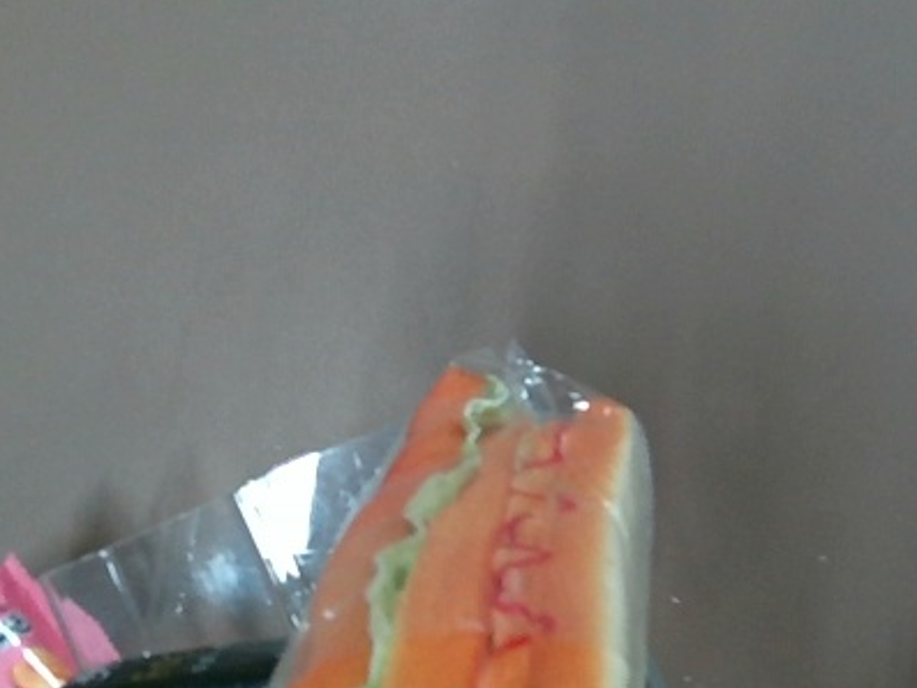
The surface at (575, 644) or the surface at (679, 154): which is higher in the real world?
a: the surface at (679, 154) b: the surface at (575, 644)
b
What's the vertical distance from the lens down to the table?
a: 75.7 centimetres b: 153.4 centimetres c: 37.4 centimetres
c
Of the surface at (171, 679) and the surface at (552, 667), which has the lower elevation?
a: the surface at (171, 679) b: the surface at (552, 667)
a
